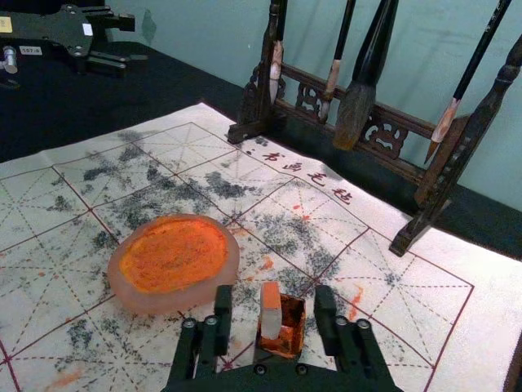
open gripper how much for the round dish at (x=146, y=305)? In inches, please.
4.1 in
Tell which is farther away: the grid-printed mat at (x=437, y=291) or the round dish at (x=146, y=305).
the grid-printed mat
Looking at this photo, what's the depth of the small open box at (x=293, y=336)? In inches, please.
8.2 in
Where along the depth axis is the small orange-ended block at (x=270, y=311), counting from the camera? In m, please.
0.147 m
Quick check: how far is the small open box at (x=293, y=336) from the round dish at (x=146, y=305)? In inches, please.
4.2 in
